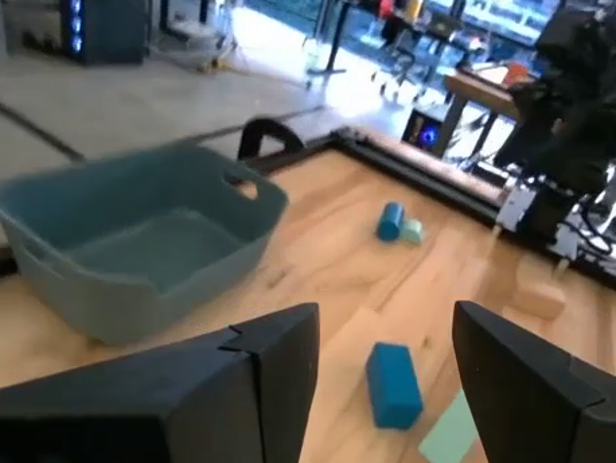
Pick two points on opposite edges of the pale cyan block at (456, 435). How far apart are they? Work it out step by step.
Real size ≈ 3.0 cm
Endpoints: (436, 420), (470, 446)
Size in pixels = √((470 − 436)² + (446 − 420)²) = 43 px
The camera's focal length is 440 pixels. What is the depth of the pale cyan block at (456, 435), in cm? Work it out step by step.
Depth = focal length × real size ÷ size in pixels = 440 × 3.0 ÷ 43 = 30.7 cm
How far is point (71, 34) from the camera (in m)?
2.808
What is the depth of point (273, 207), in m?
0.422
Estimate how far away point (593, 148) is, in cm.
41.0
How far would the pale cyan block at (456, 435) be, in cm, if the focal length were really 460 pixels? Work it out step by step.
Depth = focal length × real size ÷ size in pixels = 460 × 3.0 ÷ 43 = 32.1 cm
